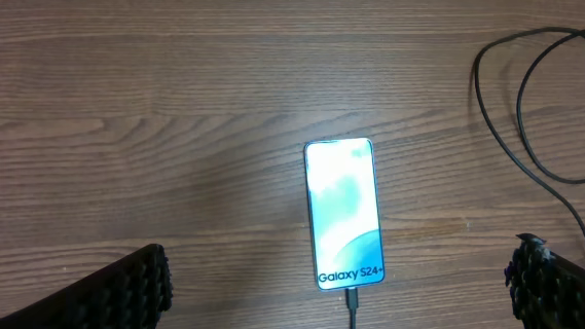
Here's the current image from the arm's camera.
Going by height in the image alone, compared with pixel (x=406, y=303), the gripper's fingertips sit higher.
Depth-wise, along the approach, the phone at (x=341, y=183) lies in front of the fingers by 24 centimetres.
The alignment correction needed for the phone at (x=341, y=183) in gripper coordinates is 1 centimetre to the right and 13 centimetres down.
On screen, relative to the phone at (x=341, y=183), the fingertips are lower.
